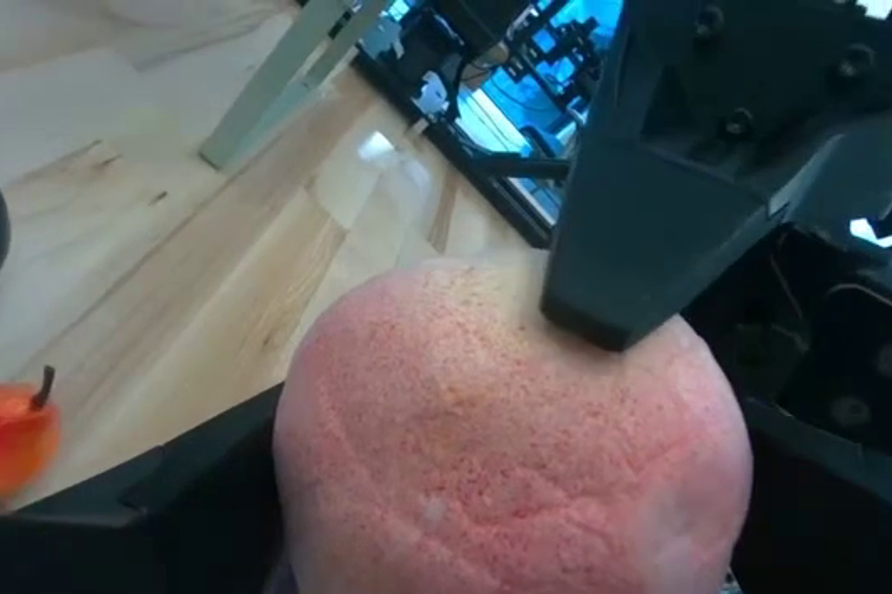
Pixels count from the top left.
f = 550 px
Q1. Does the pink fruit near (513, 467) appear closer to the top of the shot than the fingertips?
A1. No.

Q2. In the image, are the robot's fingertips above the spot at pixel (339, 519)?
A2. Yes.

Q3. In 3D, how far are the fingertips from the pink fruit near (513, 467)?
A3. Distance is 4.5 centimeters.

